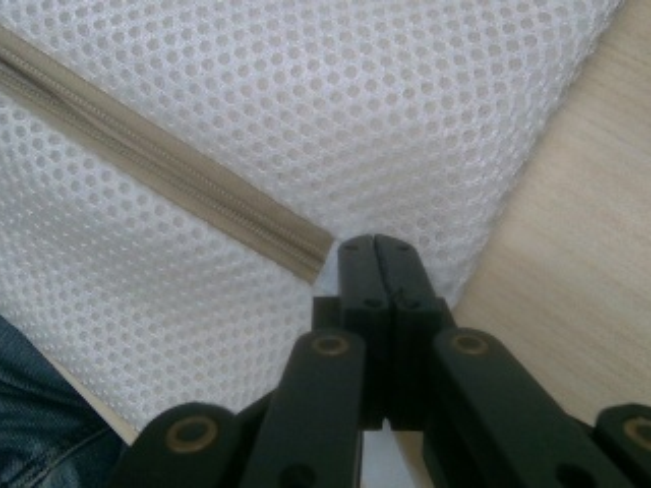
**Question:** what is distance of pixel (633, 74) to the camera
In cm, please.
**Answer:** The camera is 9.9 cm from pixel (633, 74).

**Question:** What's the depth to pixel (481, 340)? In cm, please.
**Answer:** Roughly 6.7 cm from the viewpoint.

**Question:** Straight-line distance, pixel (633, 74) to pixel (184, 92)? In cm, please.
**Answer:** Estimated: 10.9 cm.

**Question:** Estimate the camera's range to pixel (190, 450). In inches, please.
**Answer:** It's roughly 2.0 in from the lens.

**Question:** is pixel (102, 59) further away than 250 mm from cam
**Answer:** no

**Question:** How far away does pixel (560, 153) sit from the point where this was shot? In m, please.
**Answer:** Depth: 0.103 m.

